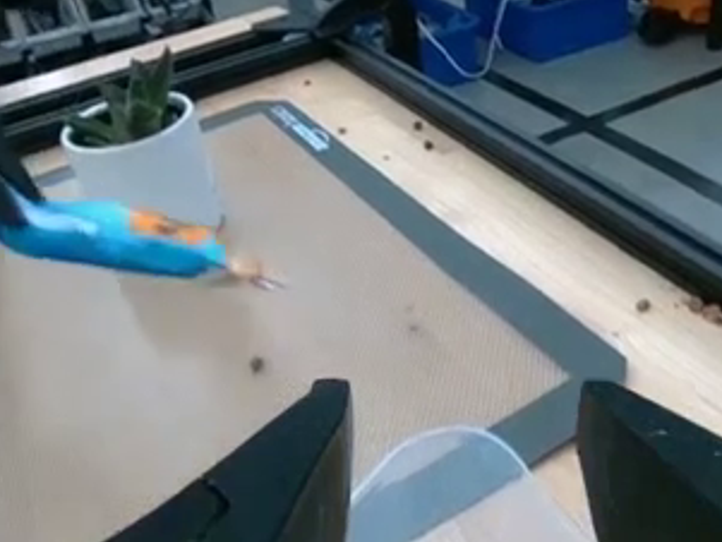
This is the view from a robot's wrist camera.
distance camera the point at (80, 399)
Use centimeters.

37.1

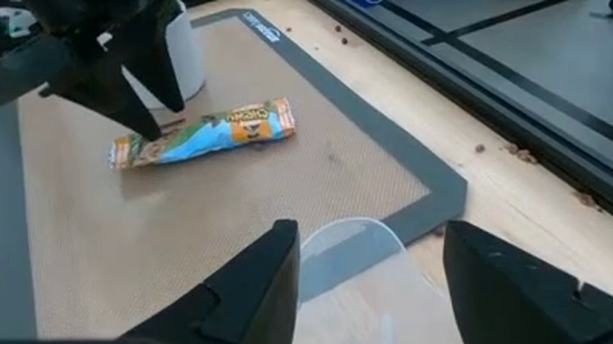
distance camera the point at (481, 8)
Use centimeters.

244.7

